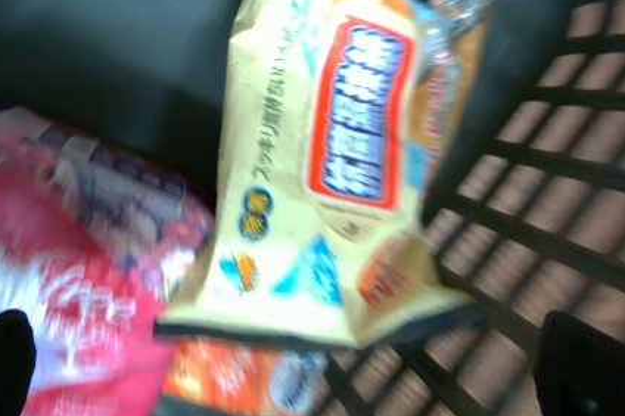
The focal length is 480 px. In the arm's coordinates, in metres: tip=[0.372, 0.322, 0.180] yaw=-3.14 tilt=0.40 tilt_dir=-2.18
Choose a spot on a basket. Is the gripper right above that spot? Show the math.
Basket: at (587, 204)
Going straight down, the gripper lands at: (216, 221)
Error right in the picture ~ 0.146 m
Error up in the picture ~ 0.008 m
Picture right, in the arm's axes = (cos(yaw), sin(yaw)) = (cos(-3.14), sin(-3.14)) = (-1.000, -0.002)
Picture up, in the arm's axes = (-sin(yaw), cos(yaw)) = (0.002, -1.000)
Move = error right * picture right + error up * picture up = 0.146 * (-1.000, -0.002) + 0.008 * (0.002, -1.000) = (-0.146, -0.008) m
Goal = tip + move = (0.372, 0.322) + (-0.146, -0.008) = (0.226, 0.314) m
Distance to move = sqrt((-0.146)**2 + (-0.008)**2) = 0.146 m
Lined up (within 0.02 m)? 0.146 >= 0.02, so no
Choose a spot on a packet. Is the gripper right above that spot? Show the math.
Packet: at (357, 42)
Going straight down, the gripper lands at: (216, 221)
Error right in the picture ~ 0.064 m
Error up in the picture ~ 0.073 m
Picture right, in the arm's axes = (cos(yaw), sin(yaw)) = (cos(-3.14), sin(-3.14)) = (-1.000, -0.002)
Picture up, in the arm's axes = (-sin(yaw), cos(yaw)) = (0.002, -1.000)
Move = error right * picture right + error up * picture up = 0.064 * (-1.000, -0.002) + 0.073 * (0.002, -1.000) = (-0.064, -0.073) m
Goal = tip + move = (0.372, 0.322) + (-0.064, -0.073) = (0.308, 0.249) m
Distance to move = sqrt((-0.064)**2 + (-0.073)**2) = 0.097 m
Lined up (within 0.02 m)? 0.097 >= 0.02, so no
